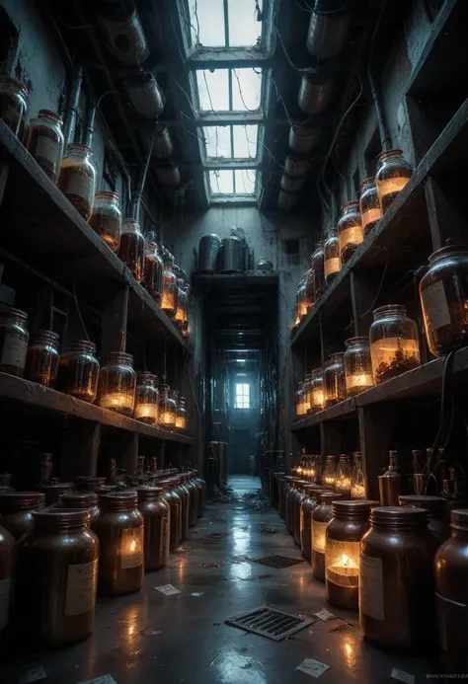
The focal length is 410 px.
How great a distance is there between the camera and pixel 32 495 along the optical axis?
2061 mm

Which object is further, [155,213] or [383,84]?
[155,213]

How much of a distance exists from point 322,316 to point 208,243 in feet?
13.8

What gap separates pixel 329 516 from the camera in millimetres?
2855

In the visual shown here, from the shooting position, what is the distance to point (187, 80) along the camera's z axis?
583 cm

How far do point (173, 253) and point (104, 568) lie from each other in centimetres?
710

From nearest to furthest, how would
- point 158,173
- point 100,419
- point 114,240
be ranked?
point 100,419, point 114,240, point 158,173

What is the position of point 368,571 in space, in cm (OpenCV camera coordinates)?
(60, 102, 183)

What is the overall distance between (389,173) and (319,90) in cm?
314

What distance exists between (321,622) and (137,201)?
6225 millimetres

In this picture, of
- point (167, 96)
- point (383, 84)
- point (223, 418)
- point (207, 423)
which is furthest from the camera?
point (223, 418)

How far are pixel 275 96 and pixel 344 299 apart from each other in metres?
3.57

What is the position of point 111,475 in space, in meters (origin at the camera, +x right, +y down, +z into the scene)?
(-1.06, 1.15, 3.54)

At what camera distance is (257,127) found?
23.6ft

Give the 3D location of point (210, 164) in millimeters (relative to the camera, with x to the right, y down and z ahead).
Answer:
(-459, -3518, 8117)

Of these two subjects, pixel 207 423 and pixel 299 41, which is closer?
pixel 299 41

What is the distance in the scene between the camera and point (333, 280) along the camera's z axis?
4.16 meters

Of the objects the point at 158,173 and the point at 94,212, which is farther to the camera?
the point at 158,173

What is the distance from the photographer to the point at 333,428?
177 inches

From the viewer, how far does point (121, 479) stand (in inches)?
139

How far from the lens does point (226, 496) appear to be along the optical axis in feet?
31.3

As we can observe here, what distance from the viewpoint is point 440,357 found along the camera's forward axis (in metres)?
1.81

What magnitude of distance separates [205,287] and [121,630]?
713 cm
